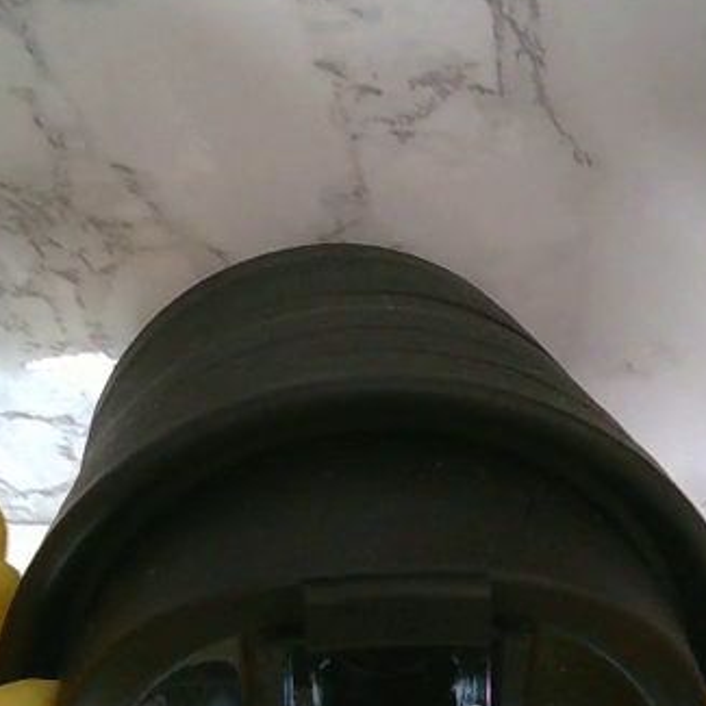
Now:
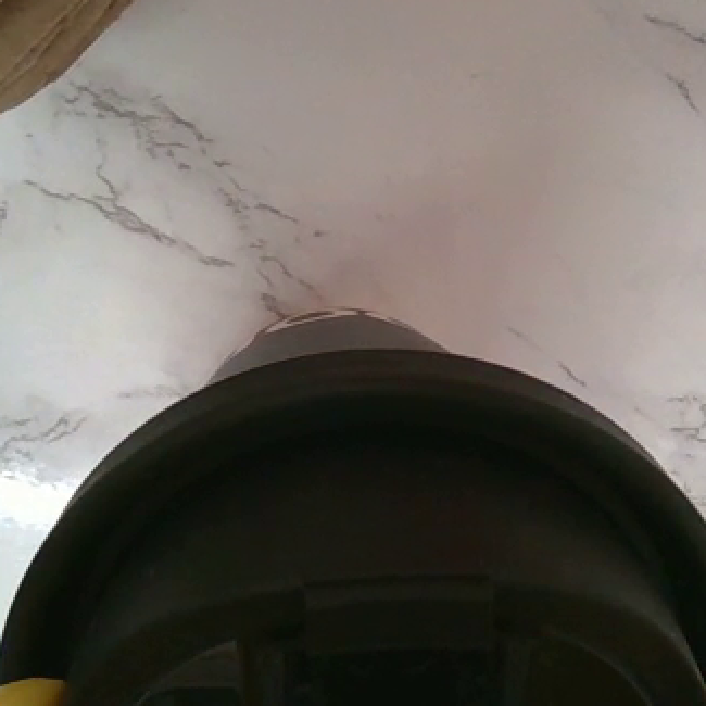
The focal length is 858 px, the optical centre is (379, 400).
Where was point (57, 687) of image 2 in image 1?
on the gripper
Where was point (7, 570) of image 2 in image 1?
hidden
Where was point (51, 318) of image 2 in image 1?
out of view
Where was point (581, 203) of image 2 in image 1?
out of view
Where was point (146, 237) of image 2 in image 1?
out of view
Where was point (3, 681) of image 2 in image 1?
on the gripper
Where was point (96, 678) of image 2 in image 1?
on the gripper
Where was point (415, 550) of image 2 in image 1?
on the gripper
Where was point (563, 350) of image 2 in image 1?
out of view
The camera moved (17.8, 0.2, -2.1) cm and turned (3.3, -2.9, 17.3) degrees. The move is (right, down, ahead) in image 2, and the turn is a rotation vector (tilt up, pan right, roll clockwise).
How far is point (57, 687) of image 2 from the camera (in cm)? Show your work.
In image 1: it moves with the camera, so can't triangulate
Depth by eye ≈ 8.8 cm
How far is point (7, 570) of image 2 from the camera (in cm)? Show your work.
In image 1: hidden, so can't triangulate
Depth by eye ≈ 21.2 cm
